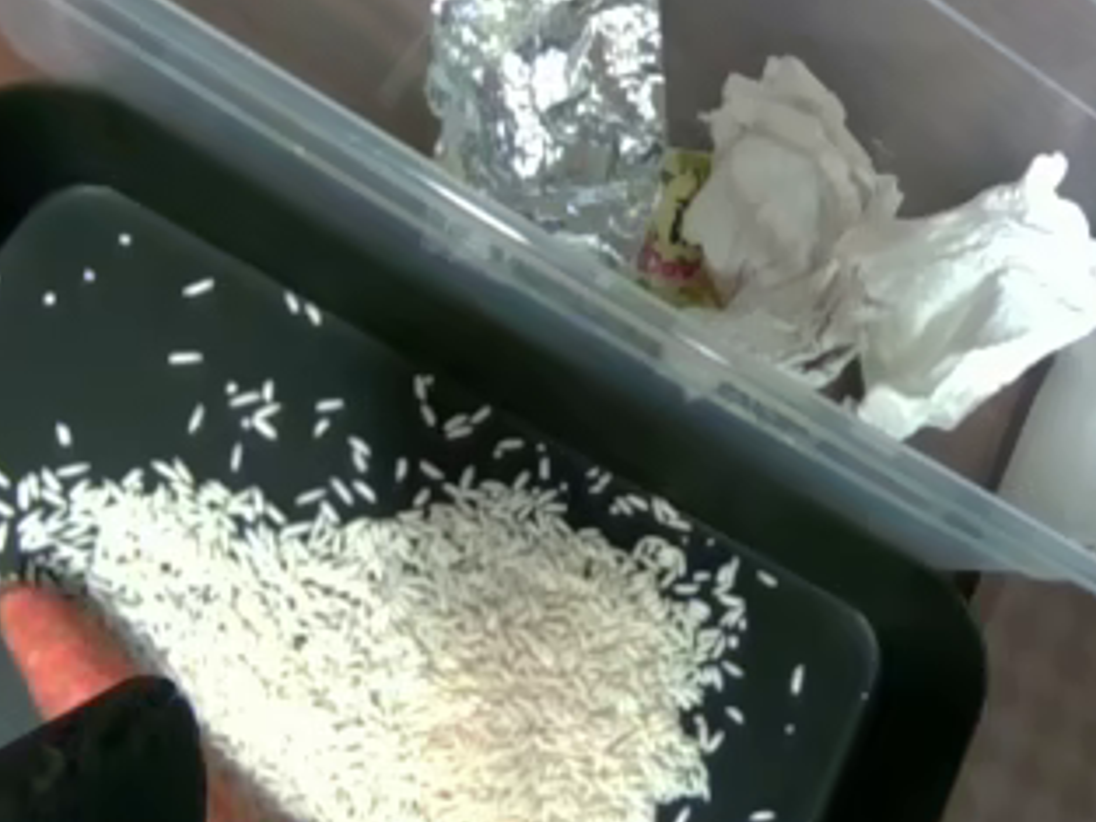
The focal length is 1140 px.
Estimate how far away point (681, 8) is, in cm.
32.5
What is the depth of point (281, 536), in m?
0.270
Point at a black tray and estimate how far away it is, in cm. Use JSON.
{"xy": [57, 190], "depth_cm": 27.0}
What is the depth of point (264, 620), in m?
0.265
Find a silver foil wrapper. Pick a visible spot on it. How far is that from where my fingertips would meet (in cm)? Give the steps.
Where the fingertips would meet: at (696, 733), depth ≈ 9.5 cm
Silver foil wrapper: at (548, 1), depth ≈ 28.4 cm
Ahead = object depth - fingertip depth = 28.4 - 9.5 = 18.9 cm
Right of the fingertips ≈ -3.9 cm
Down from the fingertips ≈ -11.6 cm
Distance = √(ahead² + right² + down²) = √(18.9² + (-3.9)² + (-11.6)²) = 22.5 cm
